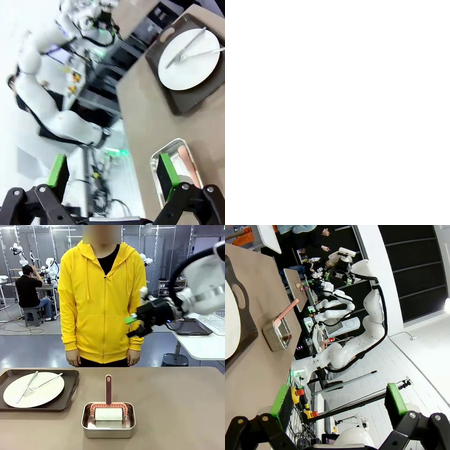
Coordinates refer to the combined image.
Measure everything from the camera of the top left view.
Give me the range from the camera to the plate at x=190, y=61. (Unit: cm)
52.1 cm
Is the spot at pixel x=221, y=45 or the spot at pixel x=78, y=65 the nearer one?
The spot at pixel x=221, y=45
What's the z-distance of the spot at pixel x=19, y=168 from the camera in cm?
215.0 cm
From this vantage point, how far off is the spot at pixel x=142, y=15 in cm?
135.5 cm
